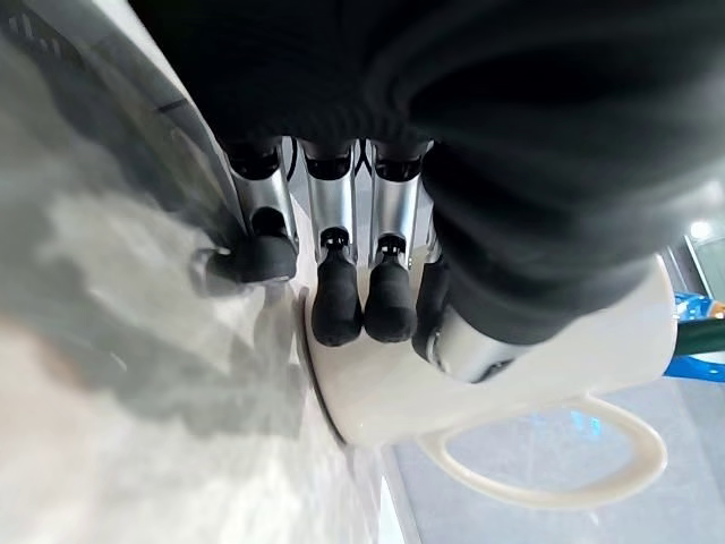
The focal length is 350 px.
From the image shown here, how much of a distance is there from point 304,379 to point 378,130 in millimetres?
102

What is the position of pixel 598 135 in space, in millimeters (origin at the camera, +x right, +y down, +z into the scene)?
(29, -20, 45)

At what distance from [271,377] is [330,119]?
78mm

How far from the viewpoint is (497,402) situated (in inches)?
6.39

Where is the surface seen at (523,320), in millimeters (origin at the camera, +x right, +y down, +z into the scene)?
(33, 6, 76)

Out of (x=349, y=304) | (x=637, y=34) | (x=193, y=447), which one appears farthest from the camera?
(x=349, y=304)

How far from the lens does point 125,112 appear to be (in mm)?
75

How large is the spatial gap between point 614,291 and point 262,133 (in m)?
0.084

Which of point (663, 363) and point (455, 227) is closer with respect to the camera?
point (455, 227)

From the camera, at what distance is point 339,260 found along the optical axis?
144 millimetres

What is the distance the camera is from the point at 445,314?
0.099 m

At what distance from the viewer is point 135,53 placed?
0.278 ft

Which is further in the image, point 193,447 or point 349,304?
point 349,304

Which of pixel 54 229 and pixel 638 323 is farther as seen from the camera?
pixel 638 323

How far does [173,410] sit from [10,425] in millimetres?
28

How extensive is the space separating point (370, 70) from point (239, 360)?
75 millimetres

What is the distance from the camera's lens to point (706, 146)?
4.5cm

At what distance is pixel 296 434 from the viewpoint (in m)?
0.120

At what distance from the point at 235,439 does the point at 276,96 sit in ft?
0.249

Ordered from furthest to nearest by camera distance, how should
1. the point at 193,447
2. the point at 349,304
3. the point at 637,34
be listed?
the point at 349,304 → the point at 193,447 → the point at 637,34

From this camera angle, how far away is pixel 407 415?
0.544ft

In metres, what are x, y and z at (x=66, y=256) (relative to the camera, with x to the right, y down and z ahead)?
(-0.044, -0.005, 0.051)

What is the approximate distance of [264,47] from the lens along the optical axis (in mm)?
63
